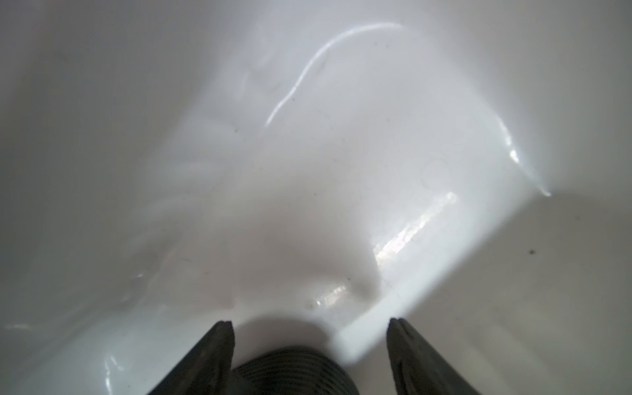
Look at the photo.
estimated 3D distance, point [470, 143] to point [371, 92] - 4cm
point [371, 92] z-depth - 8cm
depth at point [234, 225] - 10cm
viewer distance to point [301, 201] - 9cm
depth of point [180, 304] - 11cm
